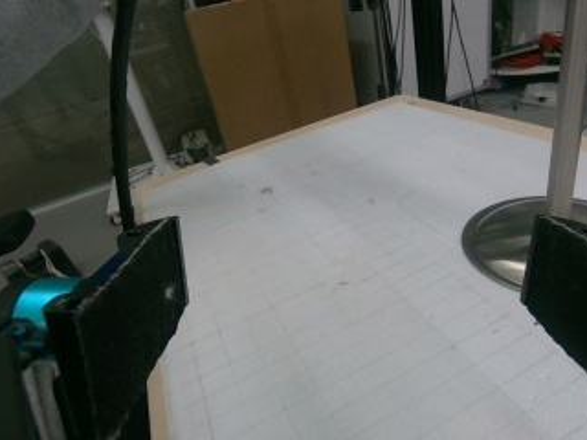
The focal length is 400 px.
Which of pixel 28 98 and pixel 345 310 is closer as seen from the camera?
pixel 345 310

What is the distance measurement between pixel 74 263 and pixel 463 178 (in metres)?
2.06

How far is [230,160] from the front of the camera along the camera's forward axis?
697mm

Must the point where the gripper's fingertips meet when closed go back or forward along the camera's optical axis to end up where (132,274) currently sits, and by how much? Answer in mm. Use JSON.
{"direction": "back", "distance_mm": 34}

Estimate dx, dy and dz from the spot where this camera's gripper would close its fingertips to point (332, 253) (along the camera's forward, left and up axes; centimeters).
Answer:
(28.1, -2.5, -2.5)

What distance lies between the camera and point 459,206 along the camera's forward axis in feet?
1.34

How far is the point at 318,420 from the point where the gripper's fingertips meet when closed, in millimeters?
177

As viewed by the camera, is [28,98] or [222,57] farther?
[28,98]

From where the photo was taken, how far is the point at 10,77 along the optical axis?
1.399 ft

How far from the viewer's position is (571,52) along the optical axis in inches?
9.99

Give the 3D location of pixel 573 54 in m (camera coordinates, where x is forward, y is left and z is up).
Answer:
(0.254, -0.185, 0.110)

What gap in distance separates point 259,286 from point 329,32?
1.82 metres

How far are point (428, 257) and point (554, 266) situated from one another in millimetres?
277

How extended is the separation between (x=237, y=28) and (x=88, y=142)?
1355mm

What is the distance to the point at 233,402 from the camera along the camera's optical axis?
0.895 ft

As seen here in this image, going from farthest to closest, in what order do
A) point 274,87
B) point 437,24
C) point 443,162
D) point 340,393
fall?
1. point 274,87
2. point 437,24
3. point 443,162
4. point 340,393

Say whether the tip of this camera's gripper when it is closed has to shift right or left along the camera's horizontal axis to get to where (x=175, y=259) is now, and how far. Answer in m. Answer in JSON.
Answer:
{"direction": "left", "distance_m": 0.043}

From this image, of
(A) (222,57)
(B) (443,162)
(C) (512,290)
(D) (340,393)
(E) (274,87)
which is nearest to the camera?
(D) (340,393)

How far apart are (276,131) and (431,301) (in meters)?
1.78

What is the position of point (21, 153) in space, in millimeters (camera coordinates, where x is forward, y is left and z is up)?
(2445, 1630, 401)

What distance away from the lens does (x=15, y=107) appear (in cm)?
234.3

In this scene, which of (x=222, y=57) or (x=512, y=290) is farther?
(x=222, y=57)

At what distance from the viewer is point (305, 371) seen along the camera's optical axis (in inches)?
11.02

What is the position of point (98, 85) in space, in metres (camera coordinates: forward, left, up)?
(2.450, 1.178, 0.815)

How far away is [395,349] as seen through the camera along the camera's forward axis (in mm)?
275

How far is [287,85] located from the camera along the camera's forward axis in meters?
1.94

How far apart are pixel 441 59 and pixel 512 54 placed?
1.65m
